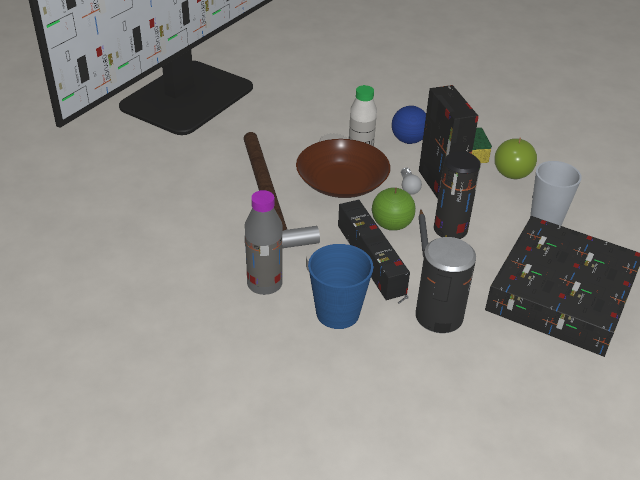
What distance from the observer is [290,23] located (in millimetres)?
1778

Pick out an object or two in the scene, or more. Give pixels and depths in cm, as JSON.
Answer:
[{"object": "cup", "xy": [339, 272], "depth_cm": 111.2}, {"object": "ball", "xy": [409, 124], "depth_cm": 138.8}]

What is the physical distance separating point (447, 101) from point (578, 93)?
0.471 meters

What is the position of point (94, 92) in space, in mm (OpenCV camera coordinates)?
(-364, -238, 1308)

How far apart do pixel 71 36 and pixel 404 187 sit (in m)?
0.565

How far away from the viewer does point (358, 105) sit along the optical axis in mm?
1342

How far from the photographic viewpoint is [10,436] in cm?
95.1

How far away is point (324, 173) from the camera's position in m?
1.355

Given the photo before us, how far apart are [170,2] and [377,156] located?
1.447ft

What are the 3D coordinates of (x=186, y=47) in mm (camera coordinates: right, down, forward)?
(-242, -348, 1465)

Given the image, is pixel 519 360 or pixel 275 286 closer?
pixel 519 360

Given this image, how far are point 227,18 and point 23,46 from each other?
1.490 ft

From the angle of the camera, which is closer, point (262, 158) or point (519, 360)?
point (519, 360)

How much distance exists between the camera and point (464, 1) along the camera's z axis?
1.887m

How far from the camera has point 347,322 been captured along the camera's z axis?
3.566ft

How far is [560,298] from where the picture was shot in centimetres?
108.2

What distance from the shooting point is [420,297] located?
1077 millimetres

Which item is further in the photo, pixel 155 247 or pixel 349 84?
pixel 349 84
